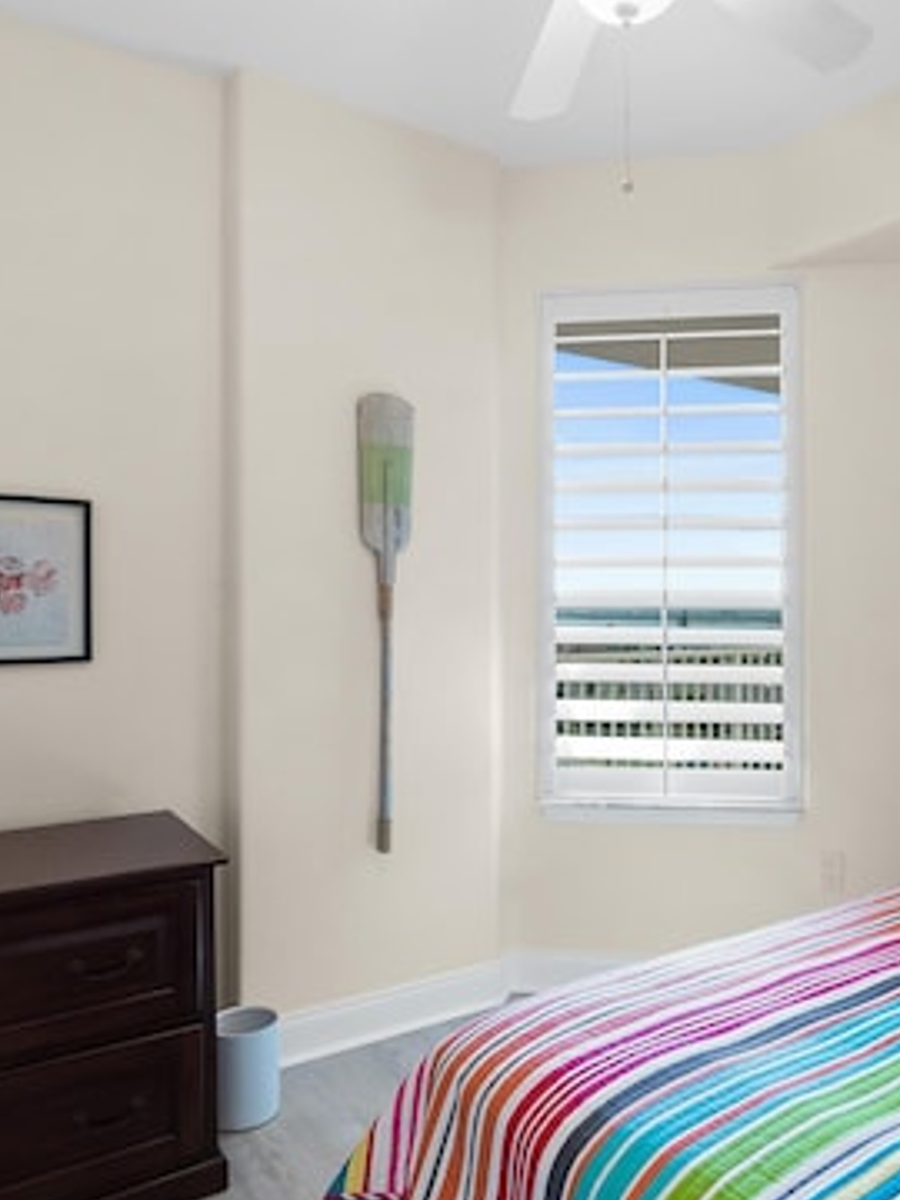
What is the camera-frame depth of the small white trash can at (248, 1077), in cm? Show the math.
Edge pixels: (248, 1004), (249, 1132)
True size parallel to the image plane ≈ 32.5 cm
Apparent size = √((249 − 248)² + (1132 − 1004)²) = 128 px
Focal length ≈ 1040 px
Depth = focal length × true size ÷ apparent size = 1040 × 32.5 ÷ 128 = 264.1 cm
